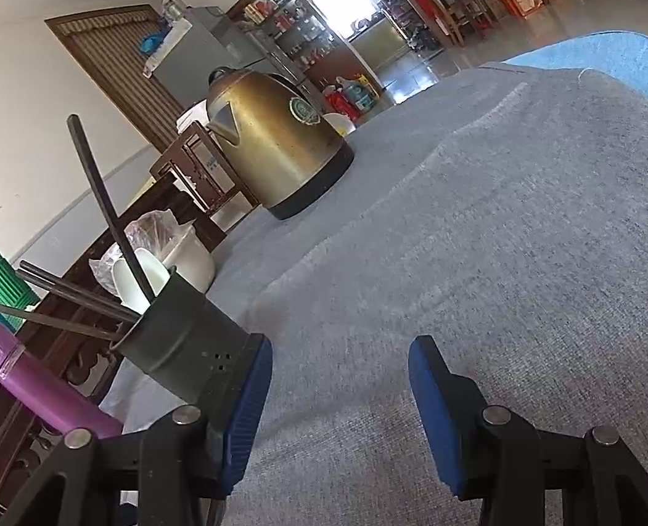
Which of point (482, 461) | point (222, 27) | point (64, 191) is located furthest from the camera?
point (222, 27)

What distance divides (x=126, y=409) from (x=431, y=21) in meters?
4.640

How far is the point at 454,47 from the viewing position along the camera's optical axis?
355.1 cm

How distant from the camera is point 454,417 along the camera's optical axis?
80 mm

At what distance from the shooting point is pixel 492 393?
14.2cm

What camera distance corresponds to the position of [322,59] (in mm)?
4168

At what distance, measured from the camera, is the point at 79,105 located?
6.704ft

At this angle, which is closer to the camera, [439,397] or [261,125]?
[439,397]

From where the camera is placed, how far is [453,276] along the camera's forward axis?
21.4 cm

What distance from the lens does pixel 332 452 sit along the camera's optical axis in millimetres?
179

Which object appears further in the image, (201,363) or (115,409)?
(115,409)

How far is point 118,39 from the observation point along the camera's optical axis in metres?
2.615

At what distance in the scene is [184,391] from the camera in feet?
0.832

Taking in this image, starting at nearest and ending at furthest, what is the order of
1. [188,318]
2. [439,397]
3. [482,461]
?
[482,461] → [439,397] → [188,318]

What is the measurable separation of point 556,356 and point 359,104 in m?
4.261

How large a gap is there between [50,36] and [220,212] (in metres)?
2.203

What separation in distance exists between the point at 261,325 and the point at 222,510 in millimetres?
182

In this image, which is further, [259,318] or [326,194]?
[326,194]

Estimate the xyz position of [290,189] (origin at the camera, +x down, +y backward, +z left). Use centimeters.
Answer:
(-9.9, -50.7, 4.5)

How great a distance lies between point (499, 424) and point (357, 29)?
4987mm

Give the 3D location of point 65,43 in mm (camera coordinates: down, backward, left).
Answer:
(-1673, -2079, 2048)

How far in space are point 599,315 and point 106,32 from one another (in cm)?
376.2

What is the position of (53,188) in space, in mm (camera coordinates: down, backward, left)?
(-389, -1691, 1511)
